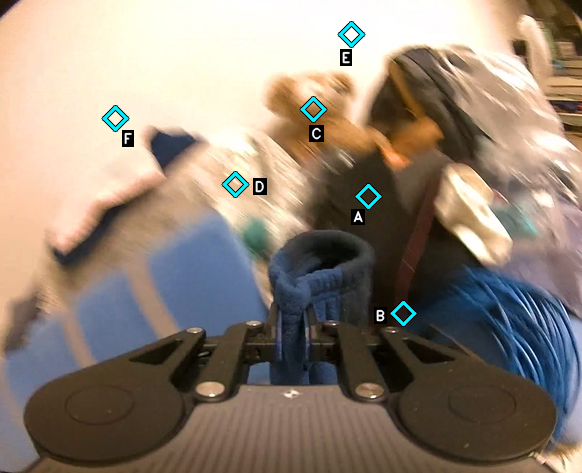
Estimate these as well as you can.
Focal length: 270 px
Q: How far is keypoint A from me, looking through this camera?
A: 406 mm
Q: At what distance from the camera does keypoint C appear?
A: 612 mm
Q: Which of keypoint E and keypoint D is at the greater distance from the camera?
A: keypoint E
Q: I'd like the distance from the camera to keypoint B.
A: 329 mm
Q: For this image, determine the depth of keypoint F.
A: 587 mm
